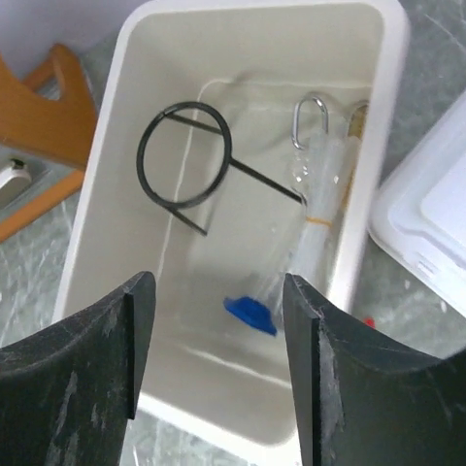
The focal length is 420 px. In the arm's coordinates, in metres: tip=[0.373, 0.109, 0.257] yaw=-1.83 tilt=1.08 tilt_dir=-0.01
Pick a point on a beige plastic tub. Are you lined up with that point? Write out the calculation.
Beige plastic tub: pixel (240, 55)
Going straight down, the gripper lands at: (348, 292)
Error right in the picture ≈ -0.068 m
Error up in the picture ≈ 0.196 m
Picture right, in the arm's axes = (cos(yaw), sin(yaw)) = (cos(-1.83), sin(-1.83)) = (-0.256, -0.967)
Picture up, in the arm's axes = (-sin(yaw), cos(yaw)) = (0.967, -0.256)
Move = error right · picture right + error up · picture up = -0.068 · (-0.256, -0.967) + 0.196 · (0.967, -0.256) = (0.207, 0.016) m
Goal = tip + move = (0.373, 0.109) + (0.207, 0.016) = (0.580, 0.125) m
Distance to move = √(0.207² + 0.016²) = 0.208 m
Lined up (within 0.02 m)? 0.208 ≥ 0.02, so no
